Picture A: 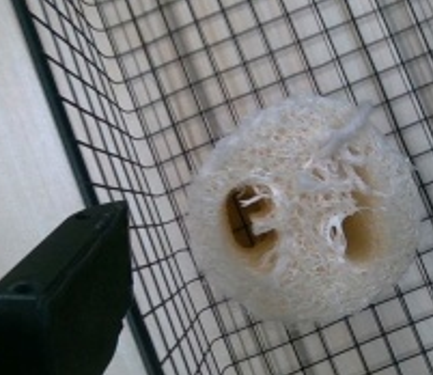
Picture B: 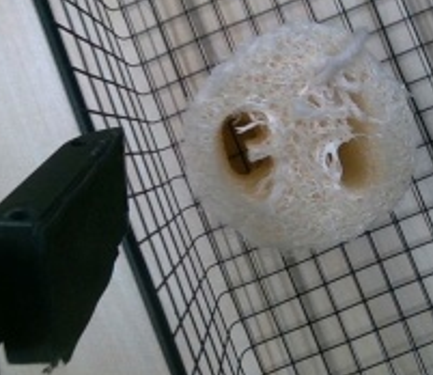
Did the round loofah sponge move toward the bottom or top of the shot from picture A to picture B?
Top.
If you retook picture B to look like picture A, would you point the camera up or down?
Up.
